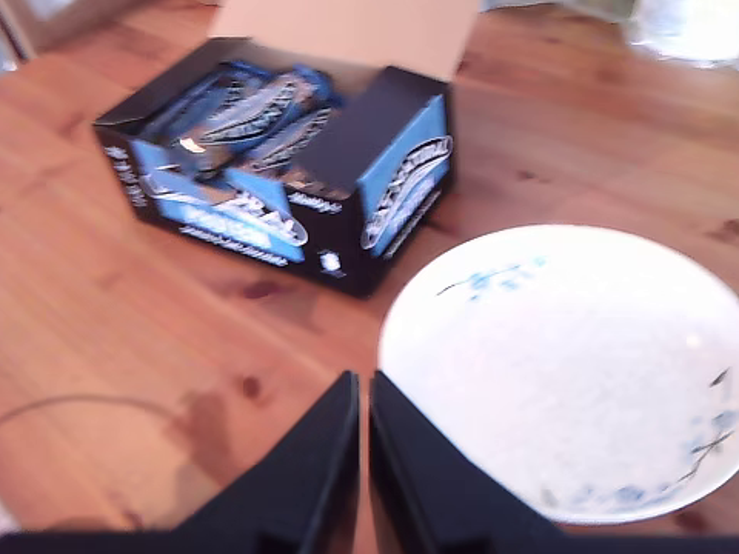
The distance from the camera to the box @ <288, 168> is 43.5 centimetres.
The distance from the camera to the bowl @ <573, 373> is 39.6 centimetres.
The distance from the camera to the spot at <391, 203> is 46.3 centimetres.
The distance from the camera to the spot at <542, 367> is 40.2 centimetres.
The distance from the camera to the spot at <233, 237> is 50.3 centimetres.
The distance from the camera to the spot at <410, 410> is 11.3 centimetres.
